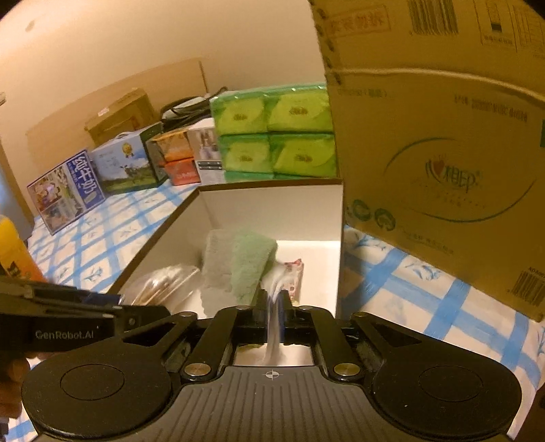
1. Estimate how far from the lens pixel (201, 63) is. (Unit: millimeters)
1497 millimeters.
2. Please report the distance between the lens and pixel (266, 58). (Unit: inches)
42 inches.
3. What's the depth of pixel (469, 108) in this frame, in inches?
7 inches.
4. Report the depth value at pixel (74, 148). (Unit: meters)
1.18 meters.
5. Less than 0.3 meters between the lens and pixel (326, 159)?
No.
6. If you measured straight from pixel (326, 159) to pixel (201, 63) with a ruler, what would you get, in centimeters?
167 centimeters.
